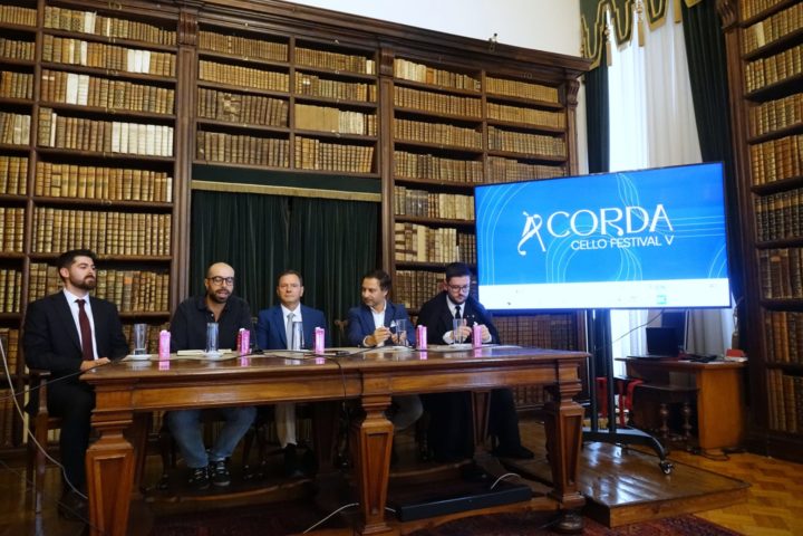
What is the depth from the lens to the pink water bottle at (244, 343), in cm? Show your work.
Edges: (243, 328), (244, 355)
Physical span across the line of sight: about 12.6 cm
Apparent span = sqrt((244 - 243)^2 + (355 - 328)^2) = 27 px
Focal length: about 530 px
Distance from the camera = focal length * physical span / apparent span = 530 * 12.6 / 27 = 247.3 cm
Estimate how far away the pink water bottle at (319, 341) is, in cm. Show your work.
Edges: (319, 326), (319, 355)
Physical span across the line of sight: about 12.4 cm
Apparent span = 355 - 326 = 29 px
Distance from the camera = focal length * physical span / apparent span = 530 * 12.4 / 29 = 226.6 cm
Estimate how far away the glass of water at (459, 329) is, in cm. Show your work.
Edges: (459, 318), (459, 343)
Physical span across the line of sight: about 13.2 cm
Apparent span = 343 - 318 = 25 px
Distance from the camera = focal length * physical span / apparent span = 530 * 13.2 / 25 = 279.8 cm
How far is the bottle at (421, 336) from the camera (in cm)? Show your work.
Edges: (421, 325), (421, 350)
Physical span across the line of sight: about 12.4 cm
Apparent span = 350 - 325 = 25 px
Distance from the camera = focal length * physical span / apparent span = 530 * 12.4 / 25 = 262.9 cm
